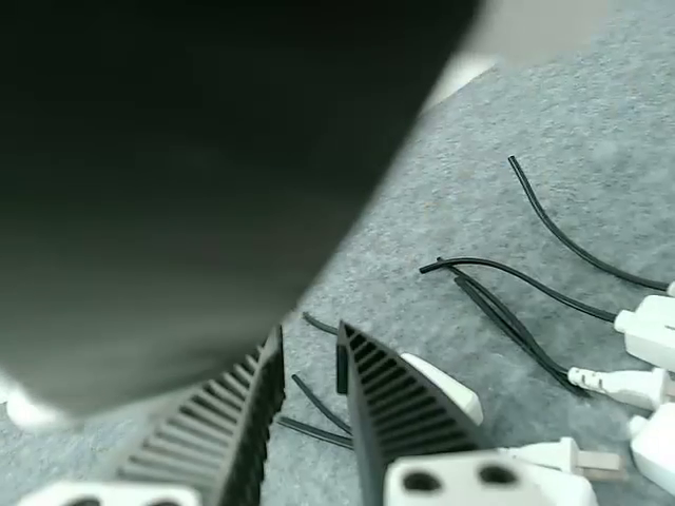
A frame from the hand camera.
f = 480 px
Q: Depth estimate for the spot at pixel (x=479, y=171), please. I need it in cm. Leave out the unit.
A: 41.5
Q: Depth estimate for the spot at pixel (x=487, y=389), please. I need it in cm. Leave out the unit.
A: 24.3
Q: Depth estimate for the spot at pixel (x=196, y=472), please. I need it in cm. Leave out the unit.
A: 7.7
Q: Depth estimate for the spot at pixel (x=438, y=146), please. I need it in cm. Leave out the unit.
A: 48.6
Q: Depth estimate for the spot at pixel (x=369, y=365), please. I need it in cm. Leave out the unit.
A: 11.0
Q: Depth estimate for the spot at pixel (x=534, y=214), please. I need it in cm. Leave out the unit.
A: 34.0
